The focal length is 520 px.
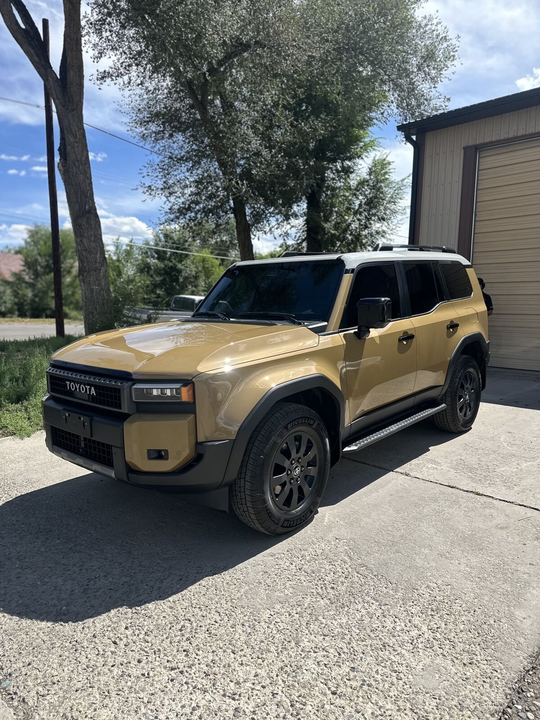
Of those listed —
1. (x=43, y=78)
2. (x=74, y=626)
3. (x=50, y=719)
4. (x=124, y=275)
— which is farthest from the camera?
(x=124, y=275)

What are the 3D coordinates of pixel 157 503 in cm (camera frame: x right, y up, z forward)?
(-86, -110, 396)

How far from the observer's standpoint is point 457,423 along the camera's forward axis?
5.52m

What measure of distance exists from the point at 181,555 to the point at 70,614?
739mm

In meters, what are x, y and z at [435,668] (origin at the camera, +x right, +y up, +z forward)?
(0.72, -1.34, 2.25)

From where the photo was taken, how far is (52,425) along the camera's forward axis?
141 inches

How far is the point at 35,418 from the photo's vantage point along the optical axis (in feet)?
20.2

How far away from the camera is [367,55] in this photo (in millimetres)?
15438

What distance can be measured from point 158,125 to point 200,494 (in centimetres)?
1496

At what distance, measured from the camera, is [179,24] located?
1076 cm

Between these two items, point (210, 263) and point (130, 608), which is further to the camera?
point (210, 263)

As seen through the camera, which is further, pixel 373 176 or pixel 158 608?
pixel 373 176

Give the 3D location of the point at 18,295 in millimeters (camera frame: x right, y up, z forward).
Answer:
(-18770, 4823, 38750)

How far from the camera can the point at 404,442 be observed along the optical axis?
5.51 meters

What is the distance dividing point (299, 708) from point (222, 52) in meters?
13.5

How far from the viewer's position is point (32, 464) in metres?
4.96

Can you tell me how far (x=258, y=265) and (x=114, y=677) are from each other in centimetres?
343

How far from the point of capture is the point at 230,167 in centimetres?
1393

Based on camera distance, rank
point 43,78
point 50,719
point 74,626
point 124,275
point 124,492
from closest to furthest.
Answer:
1. point 50,719
2. point 74,626
3. point 124,492
4. point 43,78
5. point 124,275

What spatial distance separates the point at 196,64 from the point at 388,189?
11148 mm

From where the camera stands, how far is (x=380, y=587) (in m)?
2.85

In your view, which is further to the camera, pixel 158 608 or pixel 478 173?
pixel 478 173

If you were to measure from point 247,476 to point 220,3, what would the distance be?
11.6 metres
